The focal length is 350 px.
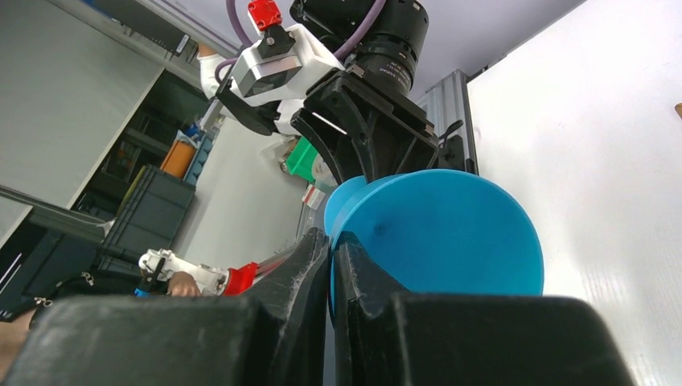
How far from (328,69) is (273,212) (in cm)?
234.2

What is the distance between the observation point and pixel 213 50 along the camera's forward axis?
786 mm

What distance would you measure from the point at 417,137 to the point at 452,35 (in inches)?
20.68

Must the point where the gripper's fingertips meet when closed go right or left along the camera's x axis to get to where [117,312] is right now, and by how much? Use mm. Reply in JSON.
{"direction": "left", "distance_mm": 19}

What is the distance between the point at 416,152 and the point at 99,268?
2114 mm

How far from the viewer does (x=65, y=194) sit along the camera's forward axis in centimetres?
211.5

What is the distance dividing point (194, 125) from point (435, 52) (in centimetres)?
240.2

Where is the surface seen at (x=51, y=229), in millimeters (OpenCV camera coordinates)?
(-1717, 230, 2055)

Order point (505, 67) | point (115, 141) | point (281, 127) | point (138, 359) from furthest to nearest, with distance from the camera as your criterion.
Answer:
1. point (115, 141)
2. point (505, 67)
3. point (281, 127)
4. point (138, 359)

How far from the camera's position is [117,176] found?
2.457 m

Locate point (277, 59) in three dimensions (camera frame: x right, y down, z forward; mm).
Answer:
(-44, -97, 253)

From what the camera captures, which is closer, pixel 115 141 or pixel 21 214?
pixel 21 214

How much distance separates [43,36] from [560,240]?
314.9cm

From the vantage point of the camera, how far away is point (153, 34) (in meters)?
0.842

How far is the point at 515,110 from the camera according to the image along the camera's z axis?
57.6cm

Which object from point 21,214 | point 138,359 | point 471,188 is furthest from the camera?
point 21,214

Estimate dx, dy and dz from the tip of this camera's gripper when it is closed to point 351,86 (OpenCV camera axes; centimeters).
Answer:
(1.1, -9.2, 9.6)

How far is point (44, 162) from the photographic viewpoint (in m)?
2.107

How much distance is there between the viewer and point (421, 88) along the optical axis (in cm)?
80.4

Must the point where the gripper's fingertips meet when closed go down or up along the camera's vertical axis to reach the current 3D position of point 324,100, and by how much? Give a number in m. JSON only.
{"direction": "up", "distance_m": 0.085}

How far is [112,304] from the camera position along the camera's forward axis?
3.3 cm

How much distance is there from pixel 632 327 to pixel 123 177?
9.325ft

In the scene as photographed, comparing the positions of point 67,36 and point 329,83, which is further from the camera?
point 67,36

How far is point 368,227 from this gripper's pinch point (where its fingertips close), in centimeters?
1.6

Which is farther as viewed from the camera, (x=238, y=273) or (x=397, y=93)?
(x=238, y=273)

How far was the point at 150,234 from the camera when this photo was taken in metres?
2.015

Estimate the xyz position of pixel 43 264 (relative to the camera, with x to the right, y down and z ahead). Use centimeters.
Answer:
(-195.1, 48.7, 226.5)
